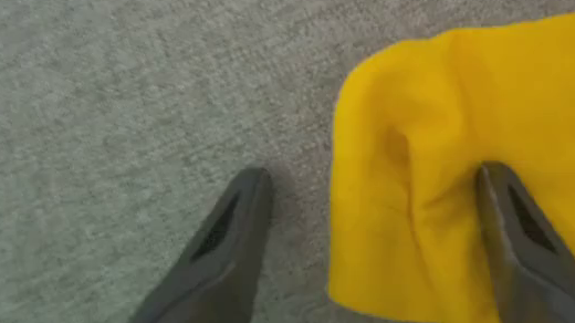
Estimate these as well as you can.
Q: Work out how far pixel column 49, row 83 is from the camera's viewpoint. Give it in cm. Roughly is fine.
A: I'd estimate 11 centimeters.
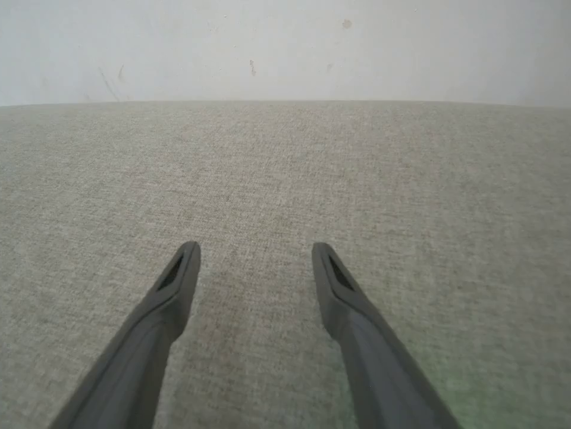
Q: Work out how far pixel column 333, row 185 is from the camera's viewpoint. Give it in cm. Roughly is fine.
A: I'd estimate 16 centimeters.
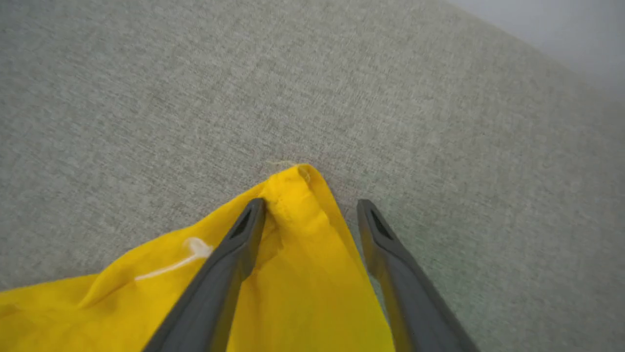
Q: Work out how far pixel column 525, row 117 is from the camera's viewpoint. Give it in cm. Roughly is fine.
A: I'd estimate 10 centimeters.
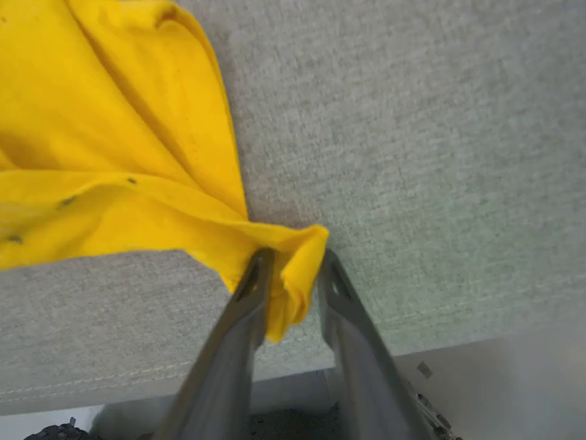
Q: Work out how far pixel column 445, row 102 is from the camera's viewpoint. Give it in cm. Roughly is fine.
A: I'd estimate 10 centimeters.
